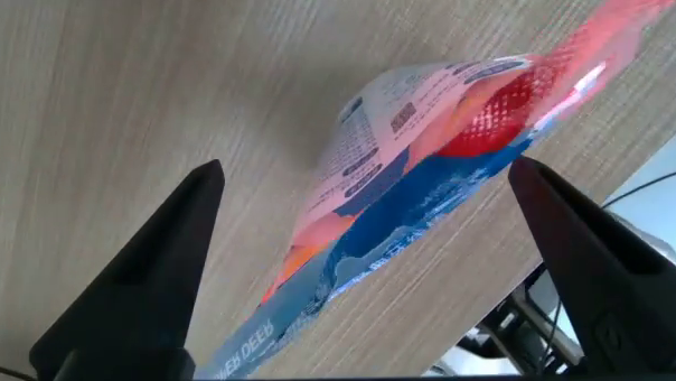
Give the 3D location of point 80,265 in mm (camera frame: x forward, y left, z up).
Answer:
(309, 221, -64)

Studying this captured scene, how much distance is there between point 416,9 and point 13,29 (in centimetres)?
26.8

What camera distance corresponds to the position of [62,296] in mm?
324

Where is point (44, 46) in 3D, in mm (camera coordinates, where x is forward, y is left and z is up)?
(245, 200, 98)

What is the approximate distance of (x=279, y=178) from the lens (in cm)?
25.7

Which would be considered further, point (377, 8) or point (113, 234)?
point (113, 234)

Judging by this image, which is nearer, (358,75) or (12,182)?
(358,75)

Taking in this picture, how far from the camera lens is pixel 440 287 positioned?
27.5 centimetres

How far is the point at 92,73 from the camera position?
247 millimetres

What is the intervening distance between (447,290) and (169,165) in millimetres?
226

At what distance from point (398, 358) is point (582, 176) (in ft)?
0.643

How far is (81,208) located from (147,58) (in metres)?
0.138

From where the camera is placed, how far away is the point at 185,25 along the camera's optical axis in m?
0.228

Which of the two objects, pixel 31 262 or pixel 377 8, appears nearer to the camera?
pixel 377 8

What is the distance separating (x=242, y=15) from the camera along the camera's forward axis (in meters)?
0.222

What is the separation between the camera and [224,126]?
248 millimetres

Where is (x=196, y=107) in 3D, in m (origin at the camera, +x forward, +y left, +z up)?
(0.245, 0.096, 0.057)

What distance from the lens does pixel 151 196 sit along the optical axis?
0.275 meters

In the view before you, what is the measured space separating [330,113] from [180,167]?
0.116 meters

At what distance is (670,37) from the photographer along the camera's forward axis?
8.38 inches

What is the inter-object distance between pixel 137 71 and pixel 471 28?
21.6cm
